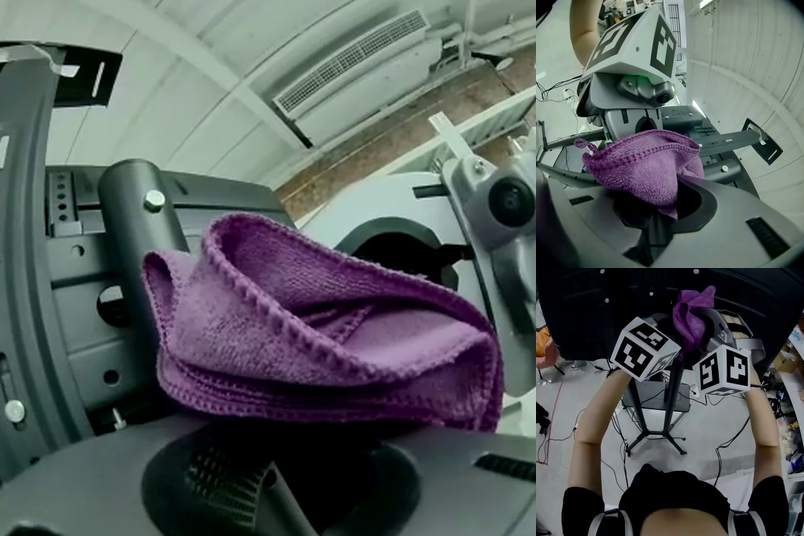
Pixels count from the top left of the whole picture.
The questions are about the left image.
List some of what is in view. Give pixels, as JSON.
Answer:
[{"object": "folded cloth", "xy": [325, 345]}]

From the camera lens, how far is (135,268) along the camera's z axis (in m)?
0.12

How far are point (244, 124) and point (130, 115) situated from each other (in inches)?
36.03

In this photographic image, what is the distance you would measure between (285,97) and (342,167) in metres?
0.89

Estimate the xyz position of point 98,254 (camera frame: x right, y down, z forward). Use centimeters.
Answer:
(-12.3, -1.1, 14.5)

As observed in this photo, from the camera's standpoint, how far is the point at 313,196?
7.347 ft

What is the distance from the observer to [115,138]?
133.5 centimetres

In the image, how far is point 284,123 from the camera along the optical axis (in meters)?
1.75

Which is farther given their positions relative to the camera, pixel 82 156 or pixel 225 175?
pixel 225 175

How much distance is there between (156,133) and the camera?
149.1cm

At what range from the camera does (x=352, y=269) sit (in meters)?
0.07

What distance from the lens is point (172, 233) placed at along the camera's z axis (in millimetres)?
138

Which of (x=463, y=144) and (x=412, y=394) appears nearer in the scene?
(x=412, y=394)

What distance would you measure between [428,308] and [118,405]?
6.90 inches

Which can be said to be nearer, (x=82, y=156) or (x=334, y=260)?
(x=334, y=260)

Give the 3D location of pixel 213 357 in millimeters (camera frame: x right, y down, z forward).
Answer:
(-17, 27, 65)

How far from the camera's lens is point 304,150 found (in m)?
2.18

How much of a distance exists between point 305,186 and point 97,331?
93.53 inches
